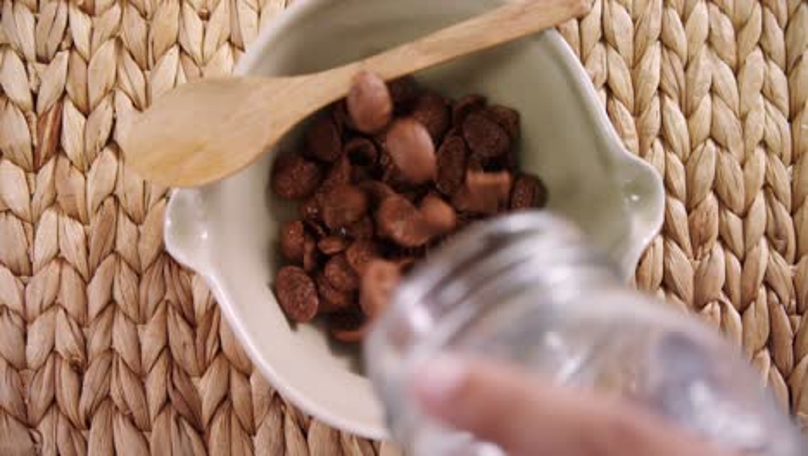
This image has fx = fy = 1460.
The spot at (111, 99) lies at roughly 55 centimetres from the camera.
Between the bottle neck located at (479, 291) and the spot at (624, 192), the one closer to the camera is the bottle neck located at (479, 291).
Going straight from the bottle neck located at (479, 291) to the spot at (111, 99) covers 20 centimetres.
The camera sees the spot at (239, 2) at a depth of 56 centimetres.
